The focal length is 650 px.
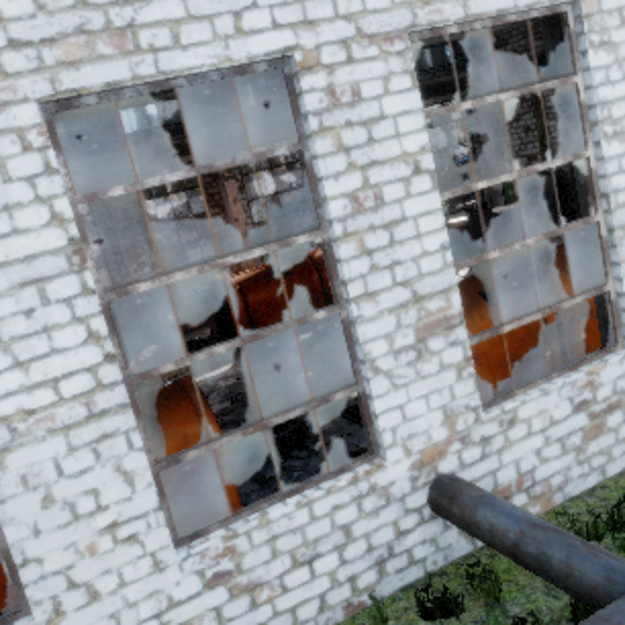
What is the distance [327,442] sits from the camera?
1279 centimetres

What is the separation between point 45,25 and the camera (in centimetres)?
624

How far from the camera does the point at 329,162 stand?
7803 mm

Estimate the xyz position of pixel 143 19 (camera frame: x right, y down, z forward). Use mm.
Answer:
(-1783, -3074, 6668)

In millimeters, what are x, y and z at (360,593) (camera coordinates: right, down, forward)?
(583, 3622, 8590)

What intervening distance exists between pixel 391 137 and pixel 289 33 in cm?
176

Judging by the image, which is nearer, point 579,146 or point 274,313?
point 579,146

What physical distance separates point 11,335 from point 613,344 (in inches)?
344

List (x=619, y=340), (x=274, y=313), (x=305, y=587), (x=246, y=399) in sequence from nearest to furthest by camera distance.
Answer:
(x=305, y=587)
(x=619, y=340)
(x=246, y=399)
(x=274, y=313)

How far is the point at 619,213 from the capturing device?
10.0 metres

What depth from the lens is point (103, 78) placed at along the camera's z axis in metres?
6.54

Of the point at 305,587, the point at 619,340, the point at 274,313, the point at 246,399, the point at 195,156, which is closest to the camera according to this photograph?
the point at 305,587

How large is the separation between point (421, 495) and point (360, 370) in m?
1.93

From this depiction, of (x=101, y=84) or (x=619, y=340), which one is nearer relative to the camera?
(x=101, y=84)

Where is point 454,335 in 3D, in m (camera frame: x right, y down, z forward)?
(1.84, 0.30, 8.87)

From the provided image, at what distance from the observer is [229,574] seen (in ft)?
25.3

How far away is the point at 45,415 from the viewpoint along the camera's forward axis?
6596 millimetres

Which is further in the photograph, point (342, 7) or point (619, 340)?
point (619, 340)

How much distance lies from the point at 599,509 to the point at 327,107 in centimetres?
679

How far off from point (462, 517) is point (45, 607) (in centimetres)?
495

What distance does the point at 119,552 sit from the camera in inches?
279

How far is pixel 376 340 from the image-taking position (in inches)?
328

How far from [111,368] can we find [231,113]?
21.0 metres
